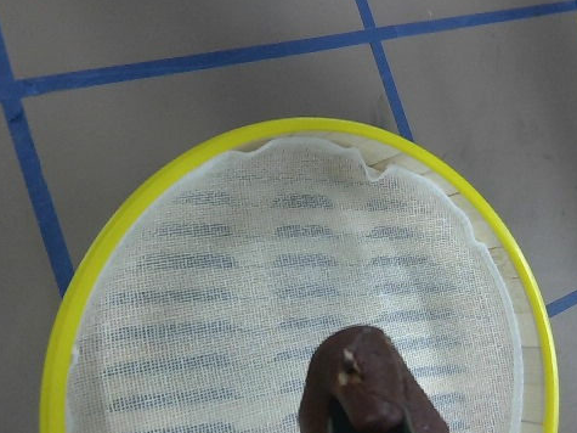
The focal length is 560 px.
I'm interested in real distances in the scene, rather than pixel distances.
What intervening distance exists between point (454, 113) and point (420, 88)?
0.034m

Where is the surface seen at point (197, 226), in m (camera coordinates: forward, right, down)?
(0.239, -0.038, 0.004)

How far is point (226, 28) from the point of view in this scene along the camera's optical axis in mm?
368

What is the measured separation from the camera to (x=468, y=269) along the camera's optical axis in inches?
11.18

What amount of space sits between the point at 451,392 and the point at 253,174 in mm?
146

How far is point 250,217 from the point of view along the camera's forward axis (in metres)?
0.251

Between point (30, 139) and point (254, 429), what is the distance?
196 millimetres

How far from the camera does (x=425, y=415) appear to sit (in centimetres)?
15.3

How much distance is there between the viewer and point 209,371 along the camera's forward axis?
0.788 ft

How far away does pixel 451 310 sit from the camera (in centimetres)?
28.1

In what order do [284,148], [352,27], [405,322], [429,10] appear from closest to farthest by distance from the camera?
[284,148] < [405,322] < [352,27] < [429,10]

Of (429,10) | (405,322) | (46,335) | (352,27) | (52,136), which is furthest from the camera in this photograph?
(429,10)

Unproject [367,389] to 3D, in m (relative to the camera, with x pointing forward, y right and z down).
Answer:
(0.140, 0.020, 0.044)

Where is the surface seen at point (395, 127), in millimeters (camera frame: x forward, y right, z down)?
(402, 77, -64)

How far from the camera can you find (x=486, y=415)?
0.273 m

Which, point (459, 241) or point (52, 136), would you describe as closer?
point (459, 241)

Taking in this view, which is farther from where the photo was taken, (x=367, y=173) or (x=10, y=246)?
(x=10, y=246)

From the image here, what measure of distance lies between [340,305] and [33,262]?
163 mm

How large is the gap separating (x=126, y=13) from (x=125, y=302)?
0.655 feet

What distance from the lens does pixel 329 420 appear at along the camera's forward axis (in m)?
0.146

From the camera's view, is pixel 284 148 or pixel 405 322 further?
pixel 405 322

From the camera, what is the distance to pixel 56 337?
0.204 meters

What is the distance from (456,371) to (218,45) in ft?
0.797
